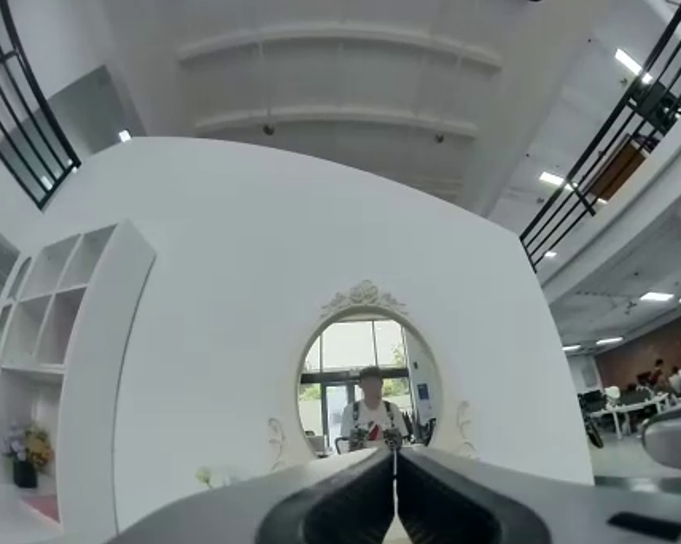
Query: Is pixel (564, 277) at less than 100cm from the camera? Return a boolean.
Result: false
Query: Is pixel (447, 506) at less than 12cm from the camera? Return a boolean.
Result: true
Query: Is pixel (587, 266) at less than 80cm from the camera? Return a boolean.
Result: false
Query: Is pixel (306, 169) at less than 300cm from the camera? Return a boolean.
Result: true
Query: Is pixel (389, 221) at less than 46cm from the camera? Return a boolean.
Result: false
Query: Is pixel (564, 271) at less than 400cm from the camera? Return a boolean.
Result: true
